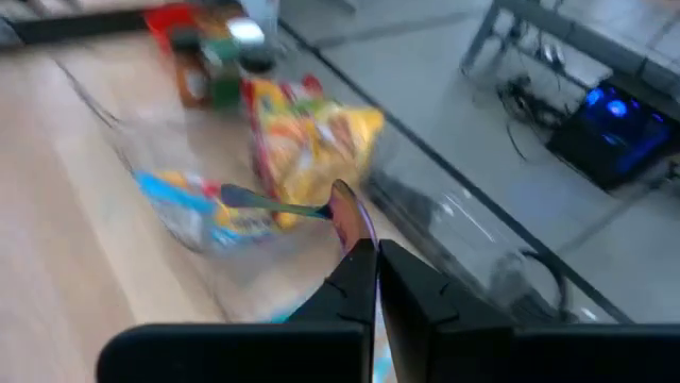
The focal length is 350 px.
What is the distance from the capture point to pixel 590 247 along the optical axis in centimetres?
168.3

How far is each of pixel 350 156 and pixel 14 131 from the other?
435 mm

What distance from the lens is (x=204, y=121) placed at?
50.5 centimetres

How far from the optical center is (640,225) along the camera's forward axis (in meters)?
1.855

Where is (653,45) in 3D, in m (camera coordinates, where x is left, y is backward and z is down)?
(-1.814, -1.967, -0.852)

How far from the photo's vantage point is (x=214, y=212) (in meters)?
0.315

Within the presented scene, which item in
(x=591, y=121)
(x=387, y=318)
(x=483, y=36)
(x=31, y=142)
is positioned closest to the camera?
(x=387, y=318)

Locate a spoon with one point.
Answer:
(292,207)

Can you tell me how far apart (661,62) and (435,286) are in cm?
255.8

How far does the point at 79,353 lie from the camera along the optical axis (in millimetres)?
297

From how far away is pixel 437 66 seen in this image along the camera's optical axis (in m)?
2.518

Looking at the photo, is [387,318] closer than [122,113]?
Yes

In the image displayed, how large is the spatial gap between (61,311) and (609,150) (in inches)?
95.13

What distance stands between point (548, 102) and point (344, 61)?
4.748ft

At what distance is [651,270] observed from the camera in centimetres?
166.3

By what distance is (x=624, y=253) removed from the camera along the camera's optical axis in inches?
66.88

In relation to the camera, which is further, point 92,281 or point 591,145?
point 591,145

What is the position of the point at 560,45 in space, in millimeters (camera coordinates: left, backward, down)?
(-1574, -2431, -1055)
